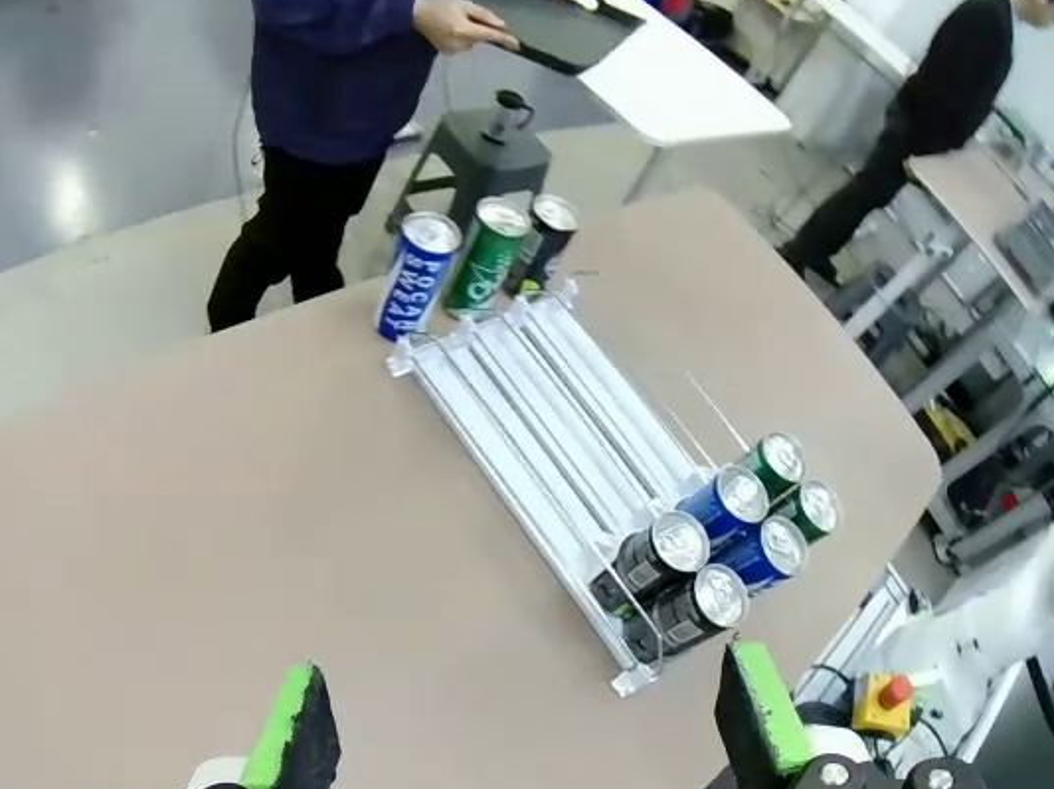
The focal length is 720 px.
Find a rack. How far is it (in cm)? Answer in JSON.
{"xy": [580, 457], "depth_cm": 69.7}
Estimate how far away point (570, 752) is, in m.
0.562
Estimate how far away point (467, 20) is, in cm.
80.2
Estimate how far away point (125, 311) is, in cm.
159.9
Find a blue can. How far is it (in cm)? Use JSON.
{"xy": [430, 240], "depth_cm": 60.1}
